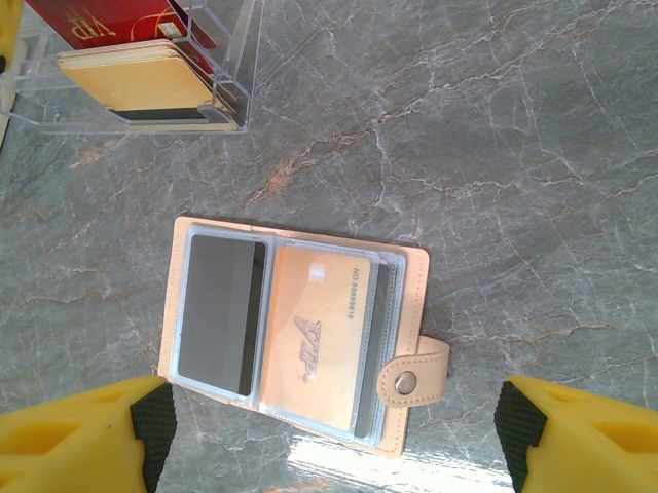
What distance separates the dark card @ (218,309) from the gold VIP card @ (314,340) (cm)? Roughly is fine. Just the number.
6

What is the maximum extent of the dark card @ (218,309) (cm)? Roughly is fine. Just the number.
9

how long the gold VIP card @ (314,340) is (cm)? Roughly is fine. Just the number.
9

